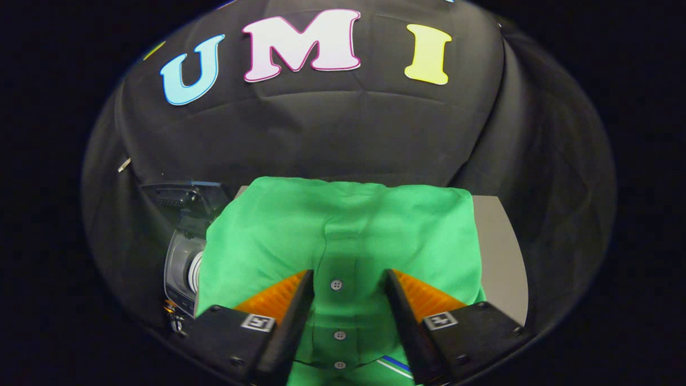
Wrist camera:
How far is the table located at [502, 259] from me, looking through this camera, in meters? 0.152 m.
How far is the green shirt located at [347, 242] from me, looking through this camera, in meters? 0.153 m.
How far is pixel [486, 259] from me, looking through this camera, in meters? 0.156 m.
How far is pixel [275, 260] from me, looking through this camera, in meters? 0.144 m.
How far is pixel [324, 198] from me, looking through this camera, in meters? 0.195 m.
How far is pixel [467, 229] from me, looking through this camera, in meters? 0.163 m.
